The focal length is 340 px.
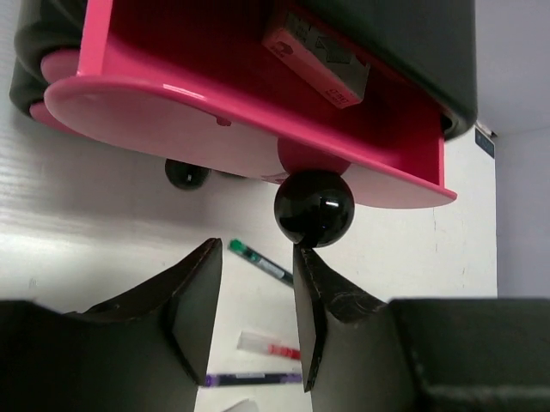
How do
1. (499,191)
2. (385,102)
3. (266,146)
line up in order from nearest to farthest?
1. (266,146)
2. (385,102)
3. (499,191)

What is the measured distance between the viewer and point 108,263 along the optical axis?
0.731 feet

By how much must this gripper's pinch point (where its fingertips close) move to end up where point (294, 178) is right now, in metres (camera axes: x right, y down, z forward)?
(0.015, -0.028, -0.023)

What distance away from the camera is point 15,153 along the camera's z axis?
0.195 m

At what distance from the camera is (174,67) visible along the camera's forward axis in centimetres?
12.4

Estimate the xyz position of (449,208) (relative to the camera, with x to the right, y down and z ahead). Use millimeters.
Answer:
(304, -2, 562)

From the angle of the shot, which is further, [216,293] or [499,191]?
[499,191]

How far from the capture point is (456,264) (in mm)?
561

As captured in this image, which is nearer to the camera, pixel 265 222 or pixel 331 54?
pixel 331 54

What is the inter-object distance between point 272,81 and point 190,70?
0.040m

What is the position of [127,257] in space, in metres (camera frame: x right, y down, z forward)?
(-0.097, 0.033, 0.231)

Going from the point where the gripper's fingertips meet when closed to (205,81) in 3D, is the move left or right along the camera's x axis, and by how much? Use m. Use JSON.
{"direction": "left", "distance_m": 0.019}

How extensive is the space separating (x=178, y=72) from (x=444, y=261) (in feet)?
1.748

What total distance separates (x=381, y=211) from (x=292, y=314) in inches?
7.41

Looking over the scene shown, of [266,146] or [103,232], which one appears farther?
[103,232]

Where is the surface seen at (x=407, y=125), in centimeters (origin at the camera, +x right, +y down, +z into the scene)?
(8.0, -4.8, 19.2)

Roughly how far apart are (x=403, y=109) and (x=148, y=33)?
142mm

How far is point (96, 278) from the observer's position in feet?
0.714

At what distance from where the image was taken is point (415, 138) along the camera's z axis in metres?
0.188

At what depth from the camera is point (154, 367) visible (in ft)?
0.213

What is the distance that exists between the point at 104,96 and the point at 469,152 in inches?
27.72

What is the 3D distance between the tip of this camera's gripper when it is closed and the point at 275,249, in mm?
166

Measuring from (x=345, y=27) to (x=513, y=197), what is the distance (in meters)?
0.804

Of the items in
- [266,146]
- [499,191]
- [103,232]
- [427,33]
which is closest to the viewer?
[266,146]

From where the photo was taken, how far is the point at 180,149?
0.385 feet

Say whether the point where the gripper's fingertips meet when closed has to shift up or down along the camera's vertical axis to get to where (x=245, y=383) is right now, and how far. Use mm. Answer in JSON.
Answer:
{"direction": "down", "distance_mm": 128}

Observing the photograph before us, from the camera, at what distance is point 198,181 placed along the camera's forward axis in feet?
0.736
